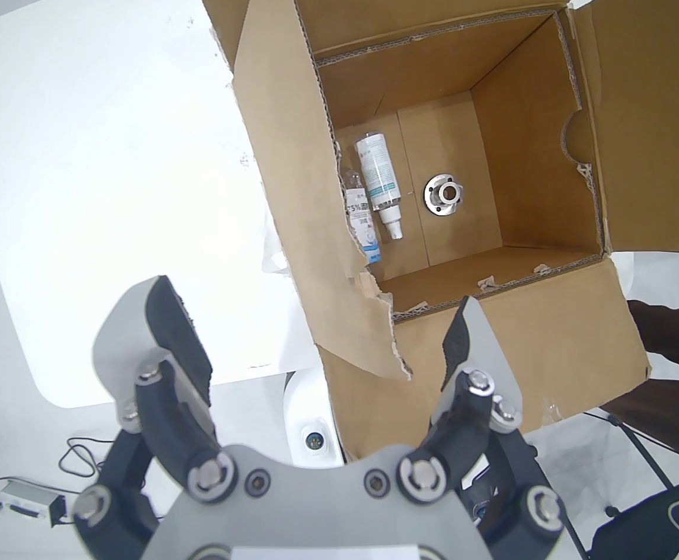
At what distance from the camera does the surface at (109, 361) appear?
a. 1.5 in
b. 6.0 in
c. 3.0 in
c. 3.0 in
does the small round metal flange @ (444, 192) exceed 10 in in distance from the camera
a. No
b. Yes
b. Yes
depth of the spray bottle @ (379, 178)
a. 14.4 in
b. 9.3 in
a. 14.4 in
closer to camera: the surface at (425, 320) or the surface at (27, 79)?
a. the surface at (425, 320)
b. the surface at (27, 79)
a. the surface at (425, 320)
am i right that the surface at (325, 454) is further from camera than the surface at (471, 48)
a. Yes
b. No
a. Yes
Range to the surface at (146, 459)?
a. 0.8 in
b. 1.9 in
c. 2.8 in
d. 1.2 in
c. 2.8 in
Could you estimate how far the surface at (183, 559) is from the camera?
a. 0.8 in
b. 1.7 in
b. 1.7 in
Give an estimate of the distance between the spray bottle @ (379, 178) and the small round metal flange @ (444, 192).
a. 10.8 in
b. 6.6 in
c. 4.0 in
c. 4.0 in
